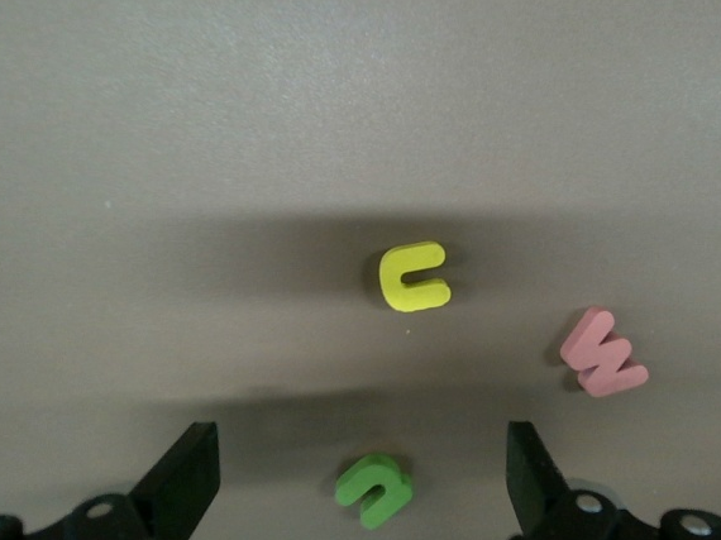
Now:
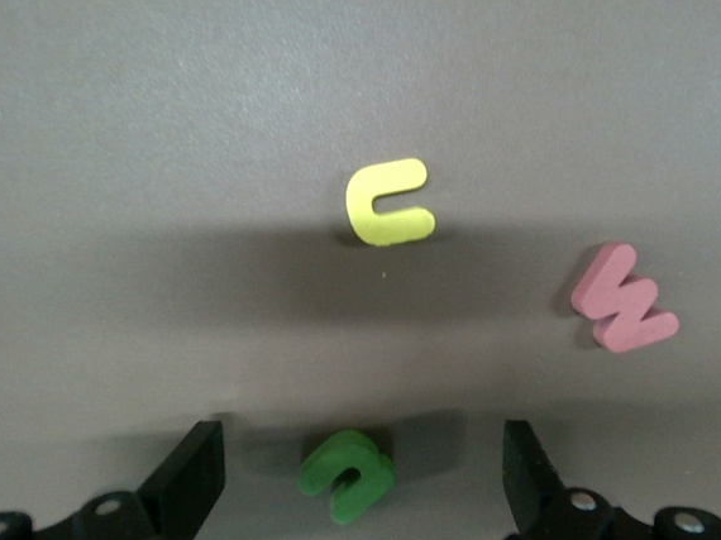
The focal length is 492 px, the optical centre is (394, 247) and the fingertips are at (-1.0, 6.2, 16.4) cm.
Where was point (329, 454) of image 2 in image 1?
[360, 473]
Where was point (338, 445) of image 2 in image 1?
[367, 466]
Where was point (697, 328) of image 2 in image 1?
[664, 378]
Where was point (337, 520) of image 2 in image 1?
[366, 525]
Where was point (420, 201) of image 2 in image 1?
[439, 276]
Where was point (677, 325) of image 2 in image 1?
[647, 376]
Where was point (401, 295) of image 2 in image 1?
[421, 347]
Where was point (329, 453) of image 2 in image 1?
[360, 472]
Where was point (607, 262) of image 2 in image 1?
[590, 324]
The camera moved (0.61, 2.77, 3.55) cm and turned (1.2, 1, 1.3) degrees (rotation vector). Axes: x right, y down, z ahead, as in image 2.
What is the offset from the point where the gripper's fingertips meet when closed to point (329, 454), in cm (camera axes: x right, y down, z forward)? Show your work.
Match in image 1: (360, 473)
Lens distortion: small
Corrected for the turn = (360, 473) rotated by (-1.2, -1, -1.3) degrees = (356, 487)
Shift in y = 487 - 454 = 33 px
Pixels from centre = 487 - 247 = 240 px
Depth = (focal length · move down - pixels from centre · move ahead) / shift = (492 · 2.77 - 240 · 3.55) / 33 = (1362.84 - 852) / 33 = 510.84 / 33 = 15.5 cm
Right of the camera = (x - centre x) · depth / focal length = (329 - 394) · 15.5 / 492 = -2.0 cm
Down from the camera = (y - centre y) · depth / focal length = (454 - 247) · 15.5 / 492 = 6.5 cm
From the fingertips = (right, down, depth) - fingertips = (-2.0, 6.5, 15.5) - (-1.0, 6.2, 16.4) = (-1.0, 0.3, -0.9) cm
Is that point where the fingertips would close? yes
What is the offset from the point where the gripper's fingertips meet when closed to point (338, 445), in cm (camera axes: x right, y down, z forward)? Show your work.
Match in image 1: (367, 466)
Lens distortion: small
Corrected for the turn = (367, 466) rotated by (-1.2, -1, -1.3) degrees = (363, 479)
Shift in y = 479 - 445 = 34 px
Pixels from centre = 479 - 247 = 232 px
Depth = (focal length · move down - pixels from centre · move ahead) / shift = (492 · 2.77 - 232 · 3.55) / 34 = (1362.84 - 823.6) / 34 = 539.24 / 34 = 15.9 cm
Right of the camera = (x - centre x) · depth / focal length = (338 - 394) · 15.9 / 492 = -1.8 cm
Down from the camera = (y - centre y) · depth / focal length = (445 - 247) · 15.9 / 492 = 6.4 cm
From the fingertips = (right, down, depth) - fingertips = (-1.8, 6.4, 15.9) - (-1.0, 6.2, 16.4) = (-0.8, 0.2, -0.5) cm
Is that point where the fingertips would close? yes
